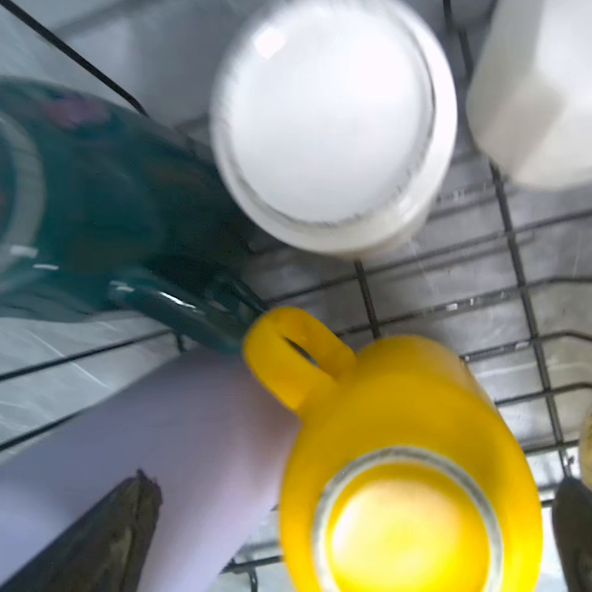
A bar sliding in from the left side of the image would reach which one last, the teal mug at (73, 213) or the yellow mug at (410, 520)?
the yellow mug

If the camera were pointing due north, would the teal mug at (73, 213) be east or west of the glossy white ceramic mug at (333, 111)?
west

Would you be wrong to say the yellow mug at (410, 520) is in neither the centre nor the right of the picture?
yes

